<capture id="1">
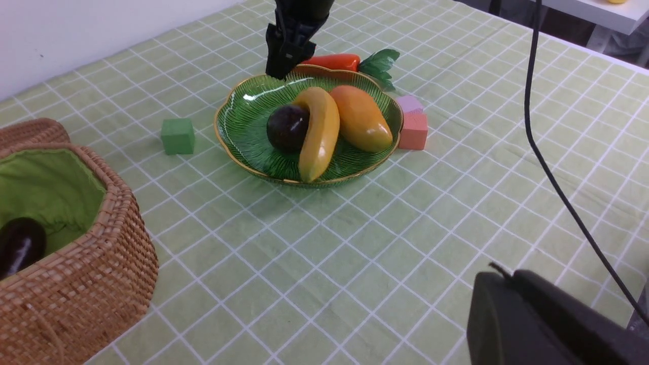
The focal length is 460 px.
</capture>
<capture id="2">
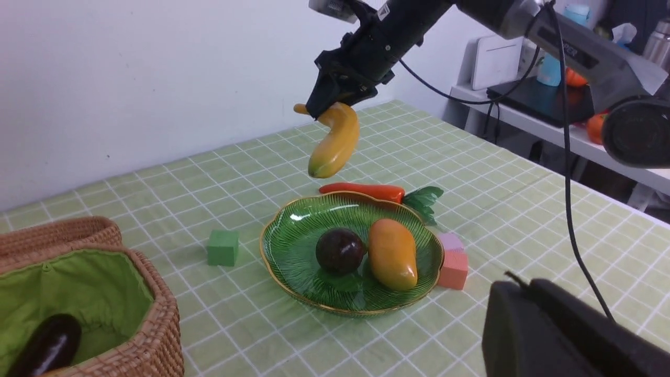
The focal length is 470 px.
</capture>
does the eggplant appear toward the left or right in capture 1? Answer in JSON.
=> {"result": "left"}
